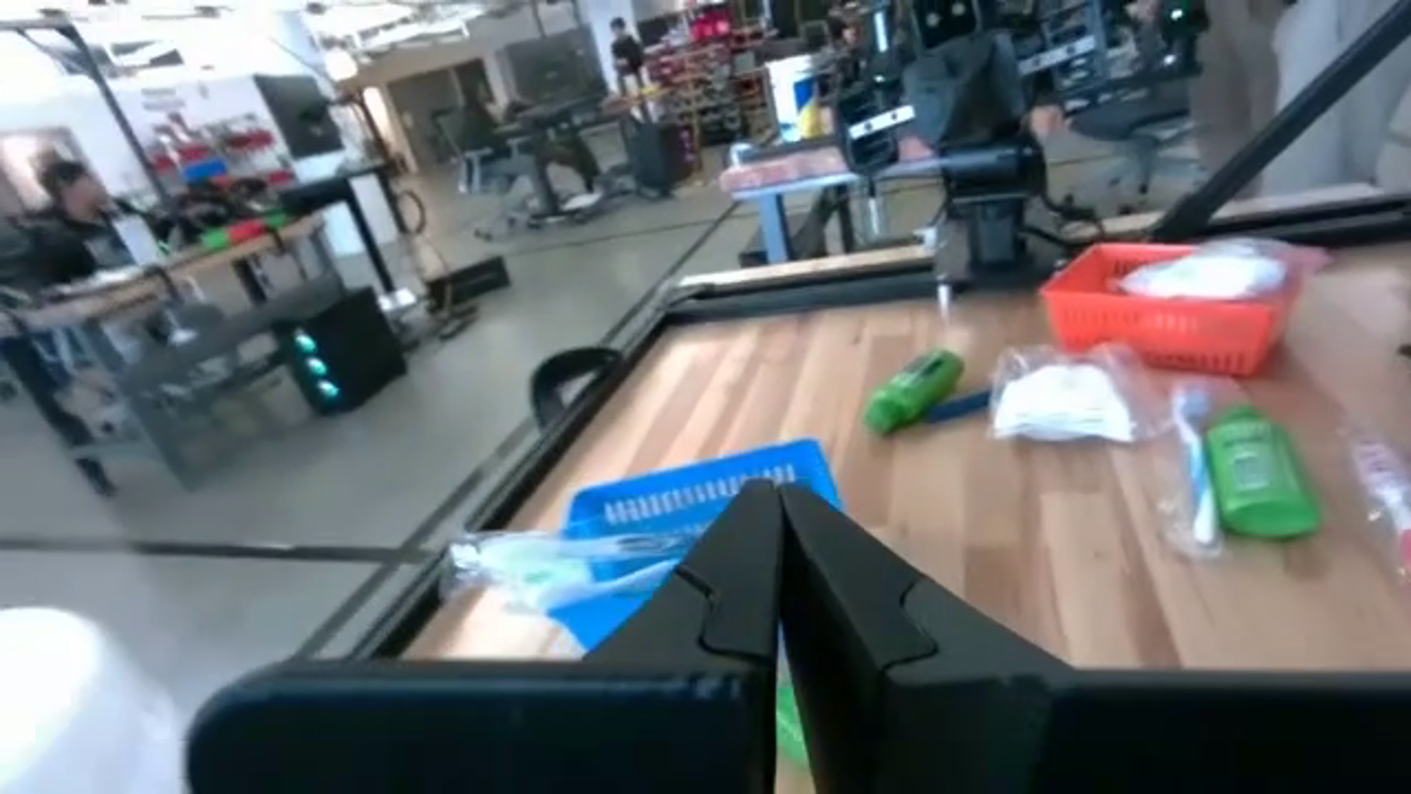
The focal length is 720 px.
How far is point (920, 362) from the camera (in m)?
0.557
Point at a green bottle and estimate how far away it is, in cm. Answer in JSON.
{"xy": [1266, 499], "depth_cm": 35.0}
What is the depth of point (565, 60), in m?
4.725
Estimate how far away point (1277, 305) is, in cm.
46.1
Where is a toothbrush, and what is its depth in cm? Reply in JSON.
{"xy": [1187, 400], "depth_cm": 46.3}
